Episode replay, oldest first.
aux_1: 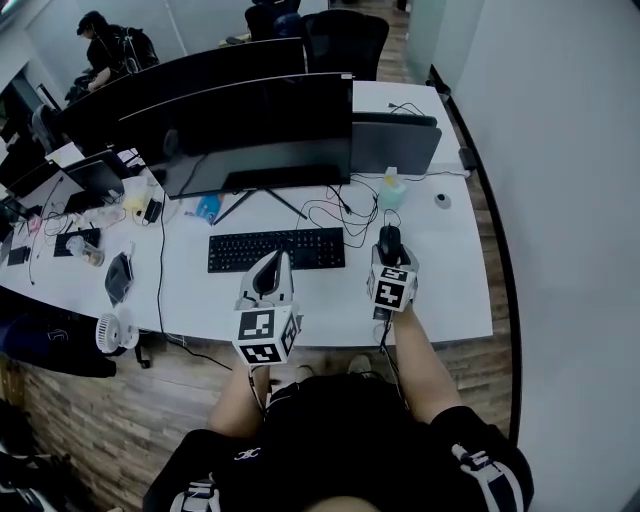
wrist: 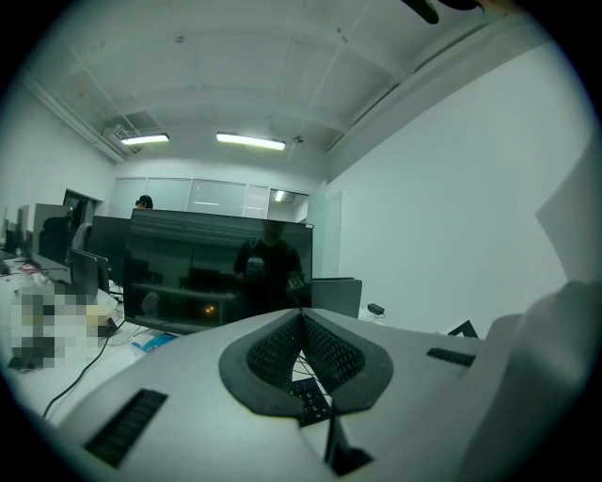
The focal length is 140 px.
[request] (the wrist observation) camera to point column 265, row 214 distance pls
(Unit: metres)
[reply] 3.29 meters
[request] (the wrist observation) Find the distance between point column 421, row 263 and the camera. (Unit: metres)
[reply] 1.12 meters
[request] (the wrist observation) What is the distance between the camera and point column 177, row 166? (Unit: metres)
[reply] 2.60 meters
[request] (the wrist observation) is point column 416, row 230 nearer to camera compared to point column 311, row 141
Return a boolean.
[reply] true
